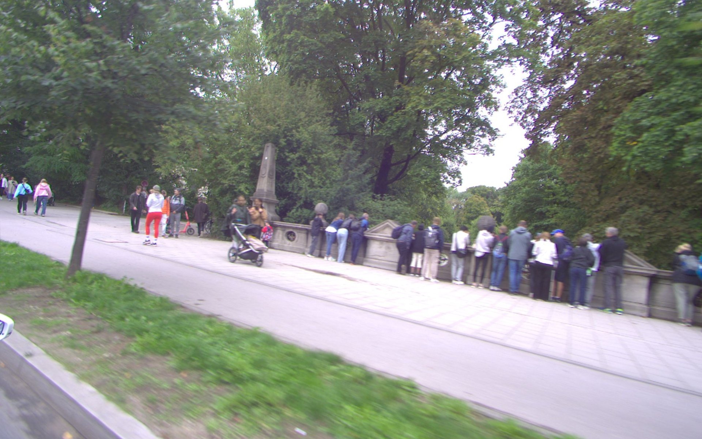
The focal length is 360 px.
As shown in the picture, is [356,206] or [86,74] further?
[356,206]

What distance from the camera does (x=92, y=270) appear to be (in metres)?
6.28

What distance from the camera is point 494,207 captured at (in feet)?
261

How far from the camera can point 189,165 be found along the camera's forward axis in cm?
1516

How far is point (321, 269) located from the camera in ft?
33.2

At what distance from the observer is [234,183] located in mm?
15231

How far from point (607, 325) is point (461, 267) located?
3.85m

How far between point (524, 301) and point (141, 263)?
338 inches

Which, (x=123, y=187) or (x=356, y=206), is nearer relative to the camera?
(x=356, y=206)

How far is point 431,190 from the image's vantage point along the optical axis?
96.2ft

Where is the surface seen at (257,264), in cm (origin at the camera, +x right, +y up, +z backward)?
(-238, -85, -899)

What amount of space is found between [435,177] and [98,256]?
12987 mm

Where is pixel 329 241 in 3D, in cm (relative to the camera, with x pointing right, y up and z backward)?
(-78, -41, -1233)

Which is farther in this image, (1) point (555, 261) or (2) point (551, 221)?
(2) point (551, 221)

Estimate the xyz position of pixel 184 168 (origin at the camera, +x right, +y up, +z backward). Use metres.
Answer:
(-7.10, 2.47, -15.19)

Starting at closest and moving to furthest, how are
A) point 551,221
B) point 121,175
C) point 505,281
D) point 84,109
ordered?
point 84,109 → point 505,281 → point 121,175 → point 551,221

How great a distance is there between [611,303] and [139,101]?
32.7 feet

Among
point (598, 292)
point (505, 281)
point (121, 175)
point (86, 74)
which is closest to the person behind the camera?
point (86, 74)

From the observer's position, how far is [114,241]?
10.9m

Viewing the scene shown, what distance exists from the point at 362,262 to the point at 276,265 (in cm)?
332

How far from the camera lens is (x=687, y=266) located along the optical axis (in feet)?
25.2

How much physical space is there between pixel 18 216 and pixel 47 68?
1674 cm

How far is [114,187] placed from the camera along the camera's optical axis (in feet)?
84.9
